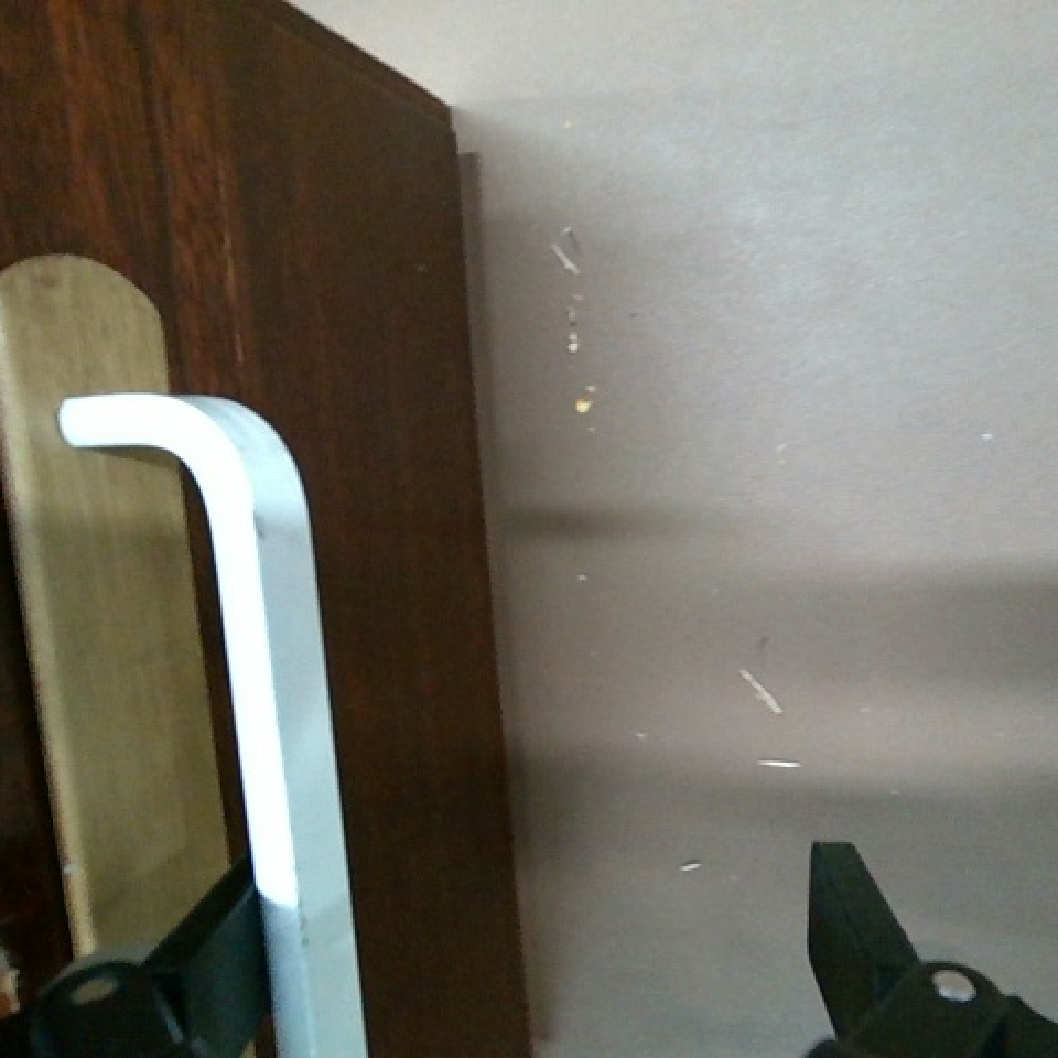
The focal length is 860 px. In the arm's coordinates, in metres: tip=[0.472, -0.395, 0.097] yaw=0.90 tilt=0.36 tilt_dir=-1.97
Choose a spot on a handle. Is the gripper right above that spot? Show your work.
Handle: at (267, 662)
Where the gripper would land: (696, 682)
Gap right in the image ≈ -0.024 m
Gap up in the image ≈ 0.053 m
Image right, in the arm's axes = (cos(yaw), sin(yaw)) = (cos(0.90), sin(0.90)) = (0.622, 0.783)
Image up, in the arm's axes = (-sin(yaw), cos(yaw)) = (-0.783, 0.622)
Move = gap right × image right + gap up × image up = -0.024 × (0.622, 0.783) + 0.053 × (-0.783, 0.622) = (-0.056, 0.014) m
New position = tip + move = (0.472, -0.395) + (-0.056, 0.014) = (0.416, -0.381) m
Distance to move = √((-0.056)² + 0.014²) = 0.058 m
Lined up (within 0.02 m)? 0.058 ≥ 0.02, so no
